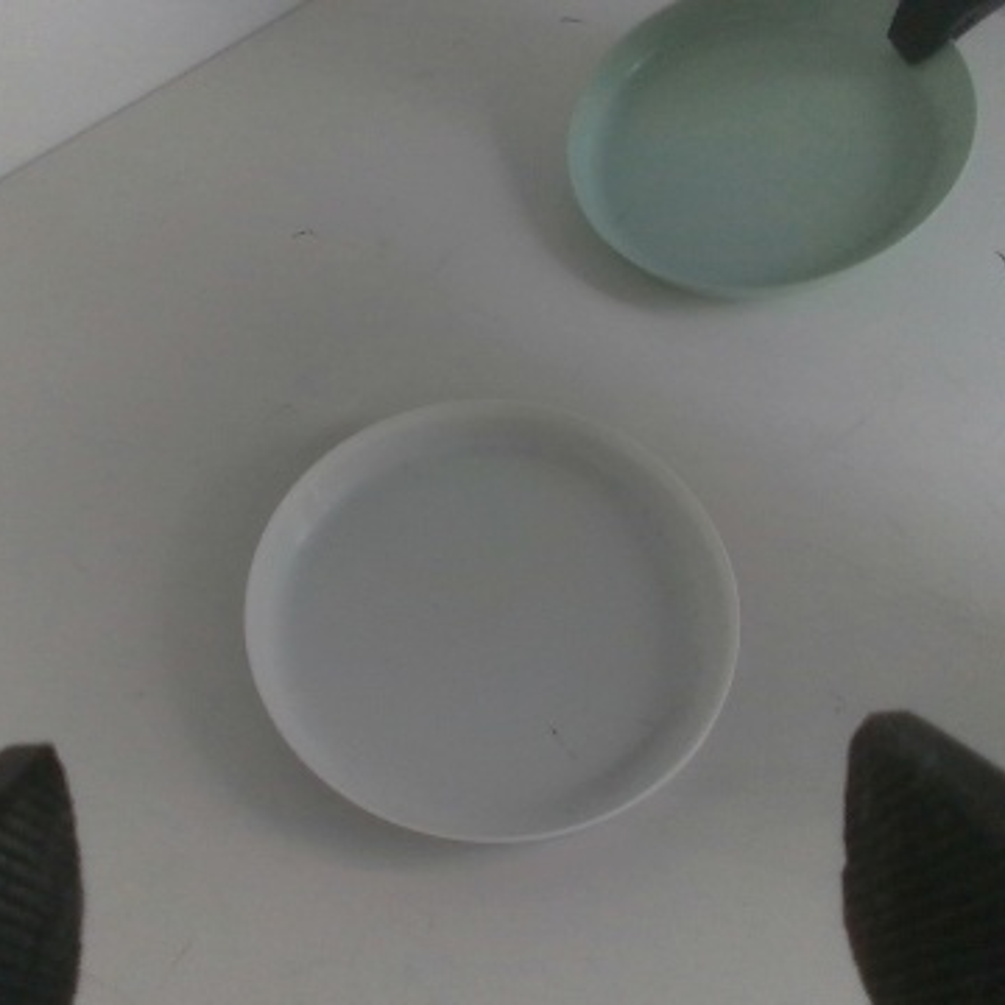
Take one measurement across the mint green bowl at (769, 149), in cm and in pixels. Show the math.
Physical span ≈ 19.4 cm
Opposite edges: (570, 149), (967, 149)
Span in pixels = 967 - 570 = 397 px
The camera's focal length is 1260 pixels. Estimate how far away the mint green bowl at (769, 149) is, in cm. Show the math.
Distance = focal length × physical span / span in pixels = 1260 × 19.4 / 397 = 61.6 cm
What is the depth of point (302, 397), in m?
0.600
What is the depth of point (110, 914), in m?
0.457
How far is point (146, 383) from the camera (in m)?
0.602
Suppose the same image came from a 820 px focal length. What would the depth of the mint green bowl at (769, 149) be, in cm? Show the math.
Distance = focal length × physical span / span in pixels = 820 × 19.4 / 397 = 40.1 cm
